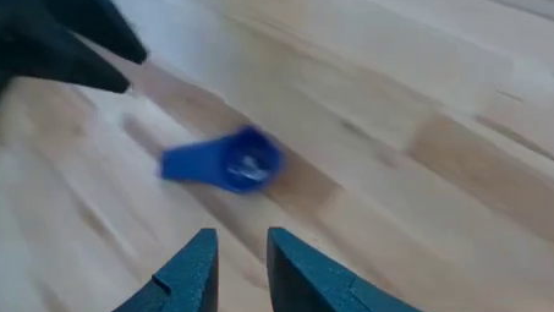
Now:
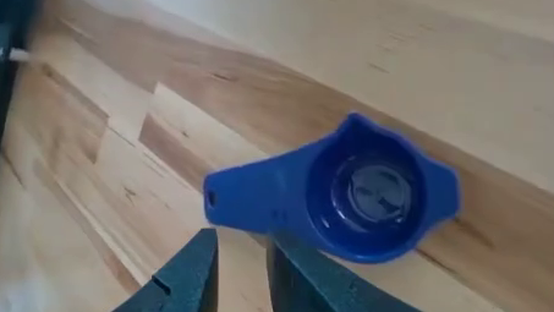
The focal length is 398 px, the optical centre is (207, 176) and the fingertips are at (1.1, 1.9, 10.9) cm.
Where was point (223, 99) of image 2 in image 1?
[181, 111]
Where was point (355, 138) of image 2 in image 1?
[246, 136]
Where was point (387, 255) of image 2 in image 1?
[246, 189]
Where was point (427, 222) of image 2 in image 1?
[270, 178]
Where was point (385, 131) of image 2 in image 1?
[263, 135]
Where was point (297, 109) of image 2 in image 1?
[220, 120]
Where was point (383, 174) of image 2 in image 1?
[256, 157]
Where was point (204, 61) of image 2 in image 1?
[174, 87]
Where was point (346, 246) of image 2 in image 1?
[232, 185]
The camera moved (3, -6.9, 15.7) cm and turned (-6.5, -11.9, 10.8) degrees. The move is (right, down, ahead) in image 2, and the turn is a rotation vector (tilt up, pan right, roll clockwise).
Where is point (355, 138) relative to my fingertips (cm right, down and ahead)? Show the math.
In image 1: (246, 136)
Lens distortion: small
Without the rotation = (246, 136) rotated by (6.5, 11.9, -10.8) degrees = (320, 72)
Shift in y = 72 - 138 = -66 px
Pixels from centre = 72 - 176 = -104 px
Depth = (focal length × move down - pixels from centre × move ahead) / shift = (398 × (-6.9) - (-104) × 15.7) / (-66) = (-2746.2 - (-1632.8)) / (-66) = -1113.4 / (-66) = 16.9 cm
Right of the camera = (x - centre x) × depth / focal length = (355 - 207) × 16.9 / 398 = 6.3 cm
Down from the camera = (y - centre y) × depth / focal length = (138 - 176) × 16.9 / 398 = -1.6 cm
From the fingertips = (right, down, depth) - fingertips = (6.3, -1.6, 16.9) - (1.1, 1.9, 10.9) = (5.2, -3.5, 6.0) cm
If I closed now, would that point be between the fingertips? no
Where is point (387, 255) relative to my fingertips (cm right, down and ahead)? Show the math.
In image 1: (246, 189)
Lens distortion: small
Without the rotation = (246, 189) rotated by (6.5, 11.9, -10.8) degrees = (330, 127)
Shift in y = 127 - 255 = -128 px
Pixels from centre = 127 - 176 = -49 px
Depth = (focal length × move down - pixels from centre × move ahead) / shift = (398 × (-6.9) - (-49) × 15.7) / (-128) = (-2746.2 - (-769.3)) / (-128) = -1976.9 / (-128) = 15.4 cm
Right of the camera = (x - centre x) × depth / focal length = (387 - 207) × 15.4 / 398 = 7.0 cm
Down from the camera = (y - centre y) × depth / focal length = (255 - 176) × 15.4 / 398 = 3.1 cm
From the fingertips = (right, down, depth) - fingertips = (7.0, 3.1, 15.4) - (1.1, 1.9, 10.9) = (5.9, 1.2, 4.5) cm
If I closed now, would that point be between the fingertips? no
